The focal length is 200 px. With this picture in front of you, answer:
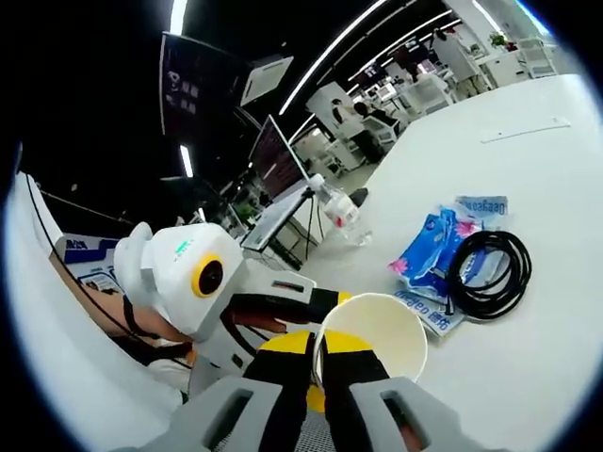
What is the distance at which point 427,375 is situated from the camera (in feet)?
0.47

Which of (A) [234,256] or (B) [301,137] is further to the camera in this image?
(B) [301,137]

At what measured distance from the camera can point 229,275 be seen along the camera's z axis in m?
0.13

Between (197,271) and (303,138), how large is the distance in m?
4.99

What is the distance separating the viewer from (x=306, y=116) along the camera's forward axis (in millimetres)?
4247

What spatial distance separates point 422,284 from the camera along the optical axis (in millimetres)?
203

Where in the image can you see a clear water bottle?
(337, 212)

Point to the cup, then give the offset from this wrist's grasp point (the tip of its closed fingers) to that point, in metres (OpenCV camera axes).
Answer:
[377,331], offset (0.030, 0.005, -0.017)

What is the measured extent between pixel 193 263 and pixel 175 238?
24 millimetres

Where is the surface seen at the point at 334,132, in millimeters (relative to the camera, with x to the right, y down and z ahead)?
(520, -2418, 4176)

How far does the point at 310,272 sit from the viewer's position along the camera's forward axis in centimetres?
50.7

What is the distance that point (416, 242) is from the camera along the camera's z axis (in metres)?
0.28

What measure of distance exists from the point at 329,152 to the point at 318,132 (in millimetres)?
680

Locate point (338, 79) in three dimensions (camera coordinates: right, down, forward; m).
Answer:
(0.613, -3.554, 3.464)

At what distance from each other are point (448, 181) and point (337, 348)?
1.388 feet

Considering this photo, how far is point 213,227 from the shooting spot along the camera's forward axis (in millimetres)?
110

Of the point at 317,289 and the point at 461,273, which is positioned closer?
the point at 317,289

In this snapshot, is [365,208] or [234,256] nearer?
[234,256]

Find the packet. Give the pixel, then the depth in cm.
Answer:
(429, 247), 24.7 cm

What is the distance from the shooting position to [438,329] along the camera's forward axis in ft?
0.53
